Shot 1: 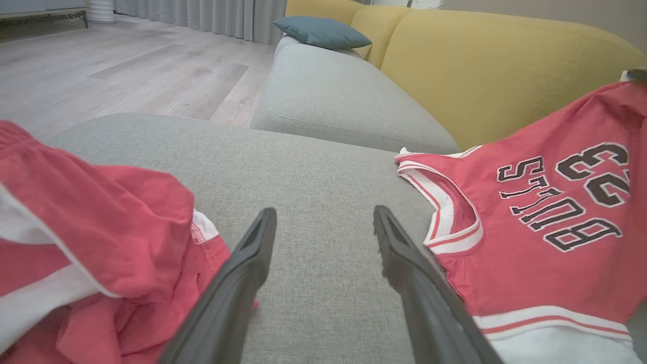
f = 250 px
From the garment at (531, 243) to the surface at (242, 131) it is 0.390 meters.
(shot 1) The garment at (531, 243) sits 0.245 meters from the camera.
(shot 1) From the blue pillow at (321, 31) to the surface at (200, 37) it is 1.920 meters.
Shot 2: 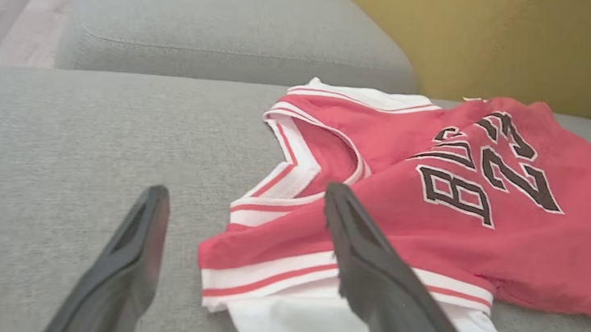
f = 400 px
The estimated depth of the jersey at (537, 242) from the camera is 0.259 meters.
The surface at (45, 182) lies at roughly 0.218 meters from the camera.
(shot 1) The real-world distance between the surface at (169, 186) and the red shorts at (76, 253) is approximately 0.066 meters.
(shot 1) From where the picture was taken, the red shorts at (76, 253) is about 0.104 meters away.
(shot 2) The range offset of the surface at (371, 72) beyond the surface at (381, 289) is 0.551 meters.
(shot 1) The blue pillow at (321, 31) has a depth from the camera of 1.441 meters.
